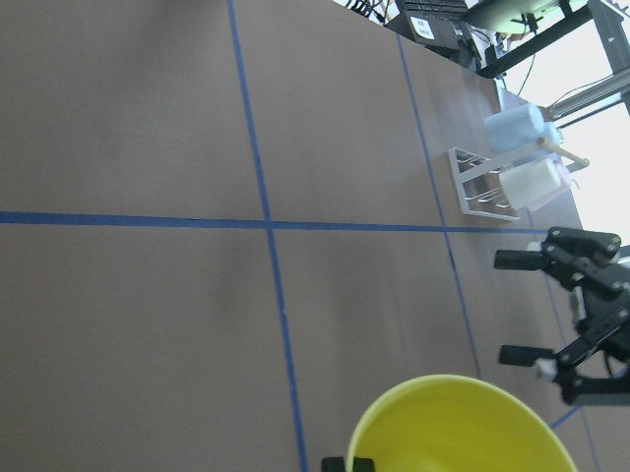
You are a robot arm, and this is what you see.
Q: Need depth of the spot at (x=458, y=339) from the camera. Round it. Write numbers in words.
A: Twenty-nine inches
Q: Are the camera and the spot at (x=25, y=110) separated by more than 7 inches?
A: Yes
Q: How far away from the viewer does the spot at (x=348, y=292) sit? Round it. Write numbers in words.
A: Twenty-three inches
